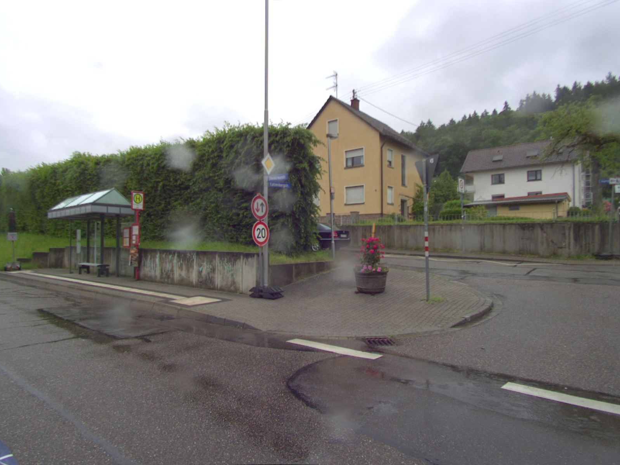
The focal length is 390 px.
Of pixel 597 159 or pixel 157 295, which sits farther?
pixel 597 159

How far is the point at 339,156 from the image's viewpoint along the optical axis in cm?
3029

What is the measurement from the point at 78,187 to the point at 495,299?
65.2 ft

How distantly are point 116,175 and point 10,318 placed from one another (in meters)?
11.9

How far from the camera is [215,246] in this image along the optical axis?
1277 cm

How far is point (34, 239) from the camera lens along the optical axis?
22.5 meters

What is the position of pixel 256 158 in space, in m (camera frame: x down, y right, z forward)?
(-2.24, -1.67, 11.94)

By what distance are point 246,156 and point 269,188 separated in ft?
4.21

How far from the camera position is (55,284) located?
12555 mm

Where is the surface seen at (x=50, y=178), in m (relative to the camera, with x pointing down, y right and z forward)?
(-3.00, -14.84, 20.96)

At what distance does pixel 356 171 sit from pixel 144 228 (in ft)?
55.9

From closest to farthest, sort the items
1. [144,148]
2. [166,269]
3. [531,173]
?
1. [166,269]
2. [144,148]
3. [531,173]

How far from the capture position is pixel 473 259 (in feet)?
51.6

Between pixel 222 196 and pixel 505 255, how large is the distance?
1121 cm

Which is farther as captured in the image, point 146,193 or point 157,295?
point 146,193

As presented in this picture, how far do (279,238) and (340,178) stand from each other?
747 inches

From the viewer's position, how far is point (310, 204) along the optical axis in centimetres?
1212

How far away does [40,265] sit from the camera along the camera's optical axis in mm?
18476

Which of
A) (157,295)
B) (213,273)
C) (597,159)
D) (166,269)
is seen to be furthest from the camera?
(597,159)

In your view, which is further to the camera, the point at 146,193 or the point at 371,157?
the point at 371,157

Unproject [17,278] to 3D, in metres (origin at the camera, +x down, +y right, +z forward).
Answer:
(1.80, -11.68, 14.55)

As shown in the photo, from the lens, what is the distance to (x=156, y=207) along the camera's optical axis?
16.4 metres

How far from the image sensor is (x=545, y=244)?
15594 millimetres
